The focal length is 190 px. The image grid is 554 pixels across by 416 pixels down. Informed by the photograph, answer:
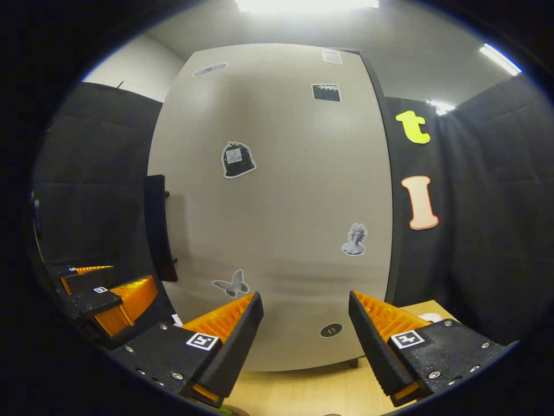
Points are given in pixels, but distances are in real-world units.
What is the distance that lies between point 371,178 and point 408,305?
0.751 m

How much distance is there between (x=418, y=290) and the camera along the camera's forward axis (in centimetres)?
55.0

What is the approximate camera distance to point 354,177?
239 mm

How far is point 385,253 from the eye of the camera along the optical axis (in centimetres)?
23.7

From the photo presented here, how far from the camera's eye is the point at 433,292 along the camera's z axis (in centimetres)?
52.3

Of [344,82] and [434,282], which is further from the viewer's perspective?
[434,282]

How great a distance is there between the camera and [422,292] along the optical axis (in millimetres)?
541

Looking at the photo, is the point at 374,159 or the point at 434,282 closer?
the point at 374,159

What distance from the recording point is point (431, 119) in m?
0.689

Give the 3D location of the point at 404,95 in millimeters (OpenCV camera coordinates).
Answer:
(797, -872, 773)

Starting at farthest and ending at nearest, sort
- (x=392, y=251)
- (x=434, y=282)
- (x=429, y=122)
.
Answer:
1. (x=429, y=122)
2. (x=434, y=282)
3. (x=392, y=251)

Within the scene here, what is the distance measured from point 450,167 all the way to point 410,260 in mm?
602

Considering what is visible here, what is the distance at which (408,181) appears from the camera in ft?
2.223

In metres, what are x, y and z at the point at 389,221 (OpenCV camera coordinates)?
(0.167, 0.022, 0.237)

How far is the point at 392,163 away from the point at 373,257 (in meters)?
0.168

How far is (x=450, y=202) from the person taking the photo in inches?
23.05

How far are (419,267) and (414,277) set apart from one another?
5.5cm

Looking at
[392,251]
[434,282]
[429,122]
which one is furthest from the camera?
[429,122]

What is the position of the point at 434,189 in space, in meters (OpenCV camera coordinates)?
(0.734, -0.109, 0.630)

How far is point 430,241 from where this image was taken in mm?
582

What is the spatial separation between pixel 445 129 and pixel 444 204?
539 millimetres

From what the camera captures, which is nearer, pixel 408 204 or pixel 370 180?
pixel 370 180

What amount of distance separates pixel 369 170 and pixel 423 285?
0.739m
